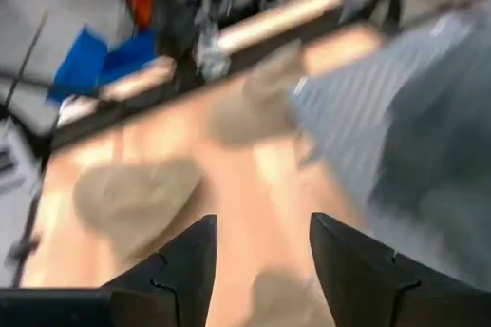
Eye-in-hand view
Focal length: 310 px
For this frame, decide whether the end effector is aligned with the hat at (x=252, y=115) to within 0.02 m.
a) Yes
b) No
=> b
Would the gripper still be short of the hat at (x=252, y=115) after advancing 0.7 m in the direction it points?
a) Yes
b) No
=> b
